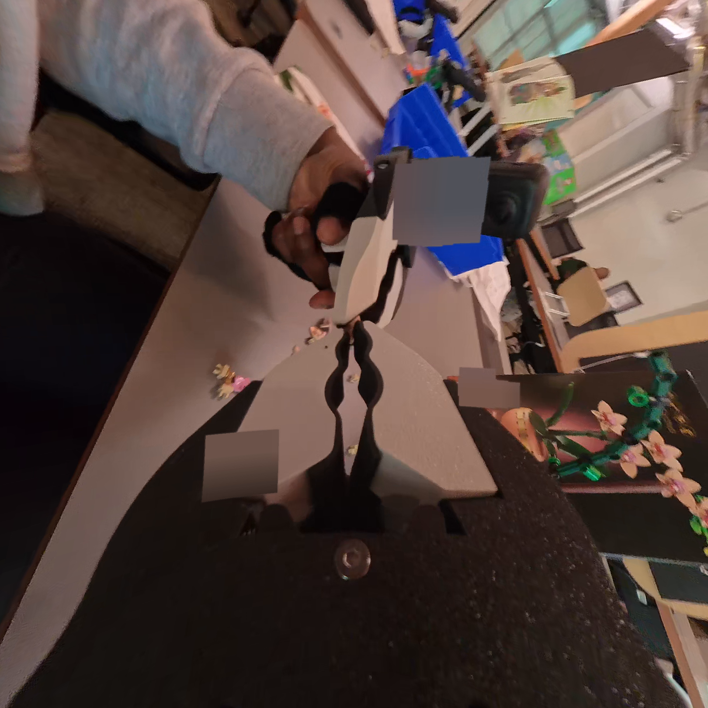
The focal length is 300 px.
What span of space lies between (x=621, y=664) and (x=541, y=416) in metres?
0.355

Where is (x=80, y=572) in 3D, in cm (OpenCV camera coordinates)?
(-12.5, 10.0, 13.6)

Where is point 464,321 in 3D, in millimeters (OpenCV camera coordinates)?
(233, -69, 624)

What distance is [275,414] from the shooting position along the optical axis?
0.269 ft

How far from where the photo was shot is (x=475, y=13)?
166.92 inches

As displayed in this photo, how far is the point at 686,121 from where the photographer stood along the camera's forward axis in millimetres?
3820

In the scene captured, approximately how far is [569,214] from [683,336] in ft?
19.193

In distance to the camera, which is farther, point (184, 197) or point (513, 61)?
point (513, 61)

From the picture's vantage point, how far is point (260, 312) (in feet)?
0.831

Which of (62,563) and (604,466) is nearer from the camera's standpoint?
(62,563)

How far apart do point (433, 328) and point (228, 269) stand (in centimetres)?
34.8

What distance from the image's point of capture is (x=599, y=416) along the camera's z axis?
0.329m

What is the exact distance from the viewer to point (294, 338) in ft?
0.894

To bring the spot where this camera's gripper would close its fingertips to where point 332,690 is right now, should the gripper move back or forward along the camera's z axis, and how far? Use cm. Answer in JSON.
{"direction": "back", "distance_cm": 10.6}

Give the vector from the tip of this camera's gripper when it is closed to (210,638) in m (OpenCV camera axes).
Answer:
(-0.018, 0.050, -0.102)

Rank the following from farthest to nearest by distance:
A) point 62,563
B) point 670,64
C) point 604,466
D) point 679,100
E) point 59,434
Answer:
1. point 679,100
2. point 670,64
3. point 604,466
4. point 59,434
5. point 62,563

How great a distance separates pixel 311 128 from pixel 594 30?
7344 millimetres

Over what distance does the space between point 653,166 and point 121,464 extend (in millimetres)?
6993

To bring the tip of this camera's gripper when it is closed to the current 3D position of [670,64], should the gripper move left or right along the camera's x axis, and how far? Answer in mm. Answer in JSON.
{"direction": "right", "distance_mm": 853}

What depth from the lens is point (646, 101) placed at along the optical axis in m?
4.430

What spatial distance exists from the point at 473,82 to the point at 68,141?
1.085 meters

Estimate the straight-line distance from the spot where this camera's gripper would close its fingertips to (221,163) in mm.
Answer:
182

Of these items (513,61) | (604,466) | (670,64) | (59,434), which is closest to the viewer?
(59,434)

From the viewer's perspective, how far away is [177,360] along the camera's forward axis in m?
0.194

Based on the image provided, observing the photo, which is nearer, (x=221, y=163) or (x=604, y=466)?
(x=221, y=163)

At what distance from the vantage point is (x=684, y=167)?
14.048 ft

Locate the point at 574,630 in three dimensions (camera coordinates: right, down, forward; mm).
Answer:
(31, 39, 42)
